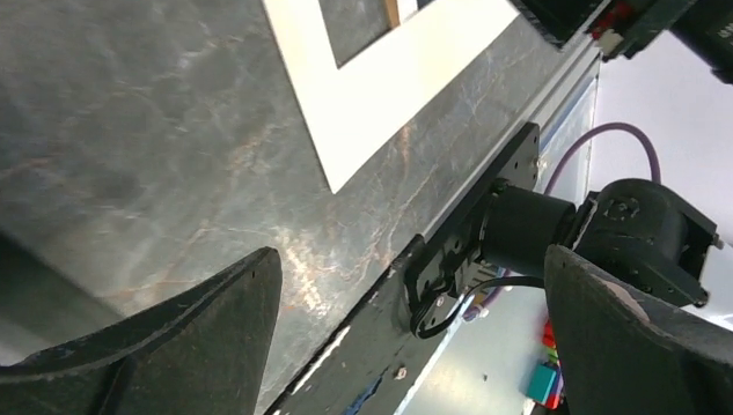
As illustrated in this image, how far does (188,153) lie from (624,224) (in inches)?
9.90

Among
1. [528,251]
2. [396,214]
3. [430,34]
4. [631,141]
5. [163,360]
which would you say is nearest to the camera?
[163,360]

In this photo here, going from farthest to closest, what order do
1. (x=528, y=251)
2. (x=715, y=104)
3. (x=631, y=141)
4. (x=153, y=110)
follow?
(x=631, y=141) → (x=715, y=104) → (x=528, y=251) → (x=153, y=110)

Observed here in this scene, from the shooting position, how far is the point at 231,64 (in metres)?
0.174

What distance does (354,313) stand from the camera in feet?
0.933

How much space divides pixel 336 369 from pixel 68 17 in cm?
21.2

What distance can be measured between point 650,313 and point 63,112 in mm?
148

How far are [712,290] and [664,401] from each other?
0.264m

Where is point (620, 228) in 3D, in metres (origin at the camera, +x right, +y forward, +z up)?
(0.156, 0.293, -0.013)

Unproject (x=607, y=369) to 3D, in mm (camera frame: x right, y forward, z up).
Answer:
(48, 95, -32)

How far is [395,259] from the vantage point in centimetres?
30.5

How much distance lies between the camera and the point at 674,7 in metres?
0.168

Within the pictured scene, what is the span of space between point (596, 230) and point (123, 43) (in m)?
0.269

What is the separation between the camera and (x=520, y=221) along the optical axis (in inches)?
13.61

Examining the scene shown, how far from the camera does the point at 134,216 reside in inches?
6.43

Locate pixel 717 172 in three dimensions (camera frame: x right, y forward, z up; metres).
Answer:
(0.418, 0.554, 0.041)

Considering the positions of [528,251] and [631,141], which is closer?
[528,251]

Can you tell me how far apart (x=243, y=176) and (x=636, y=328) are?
0.147 m

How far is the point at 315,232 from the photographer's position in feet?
0.772

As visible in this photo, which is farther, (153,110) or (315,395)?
(315,395)

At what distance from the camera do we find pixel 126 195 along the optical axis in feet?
0.522

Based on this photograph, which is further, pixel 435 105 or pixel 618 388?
pixel 435 105

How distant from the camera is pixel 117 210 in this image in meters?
0.158
